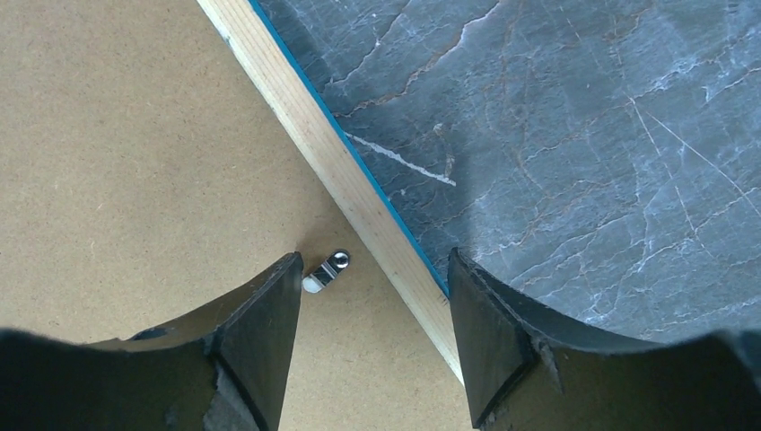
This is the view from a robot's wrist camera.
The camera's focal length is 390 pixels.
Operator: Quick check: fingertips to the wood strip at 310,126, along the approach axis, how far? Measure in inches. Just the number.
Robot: 1.4
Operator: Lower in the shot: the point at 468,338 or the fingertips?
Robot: the point at 468,338
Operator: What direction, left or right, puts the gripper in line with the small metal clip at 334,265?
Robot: left
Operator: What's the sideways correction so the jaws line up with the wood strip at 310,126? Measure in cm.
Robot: 2.4 left
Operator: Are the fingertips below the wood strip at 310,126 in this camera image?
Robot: yes
